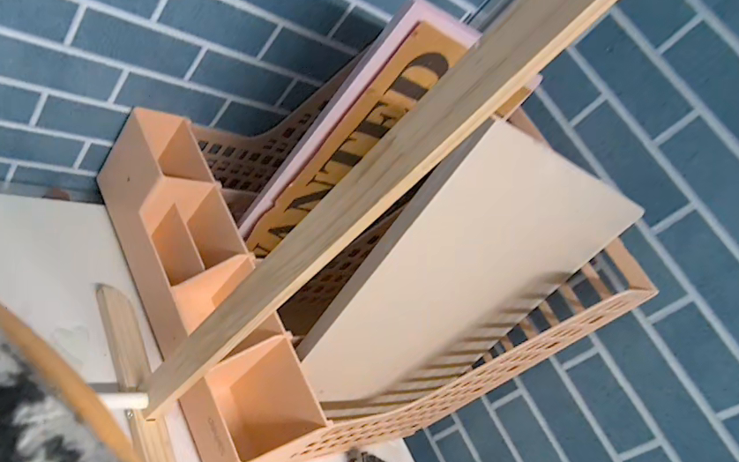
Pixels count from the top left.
Quick one: how much further out is point [394, 358] than point [163, 285]?
Options: 164 mm | 78 mm
78 mm
How far does point [92, 101] lie from the point of view of this shot?
Options: 519 mm | 952 mm
519 mm
Give me the depth of point [99, 302].
Options: 494 mm | 1067 mm
494 mm
Estimate depth: point [726, 398].
Options: 2190 mm | 1170 mm | 625 mm | 334 mm
625 mm
If you measured straight from point [536, 428] to point [163, 285] with a ruler, what would you get?
Options: 433 mm | 207 mm
433 mm
Along the viewing direction, how far away is point [113, 229]?
Options: 256 mm | 117 mm | 563 mm
563 mm
How far away from the viewer does point [536, 428] sit?
Options: 321 mm | 701 mm | 147 mm
701 mm
How far is point [394, 358] located from point [99, 302]?
Options: 162 mm | 92 mm | 285 mm
285 mm
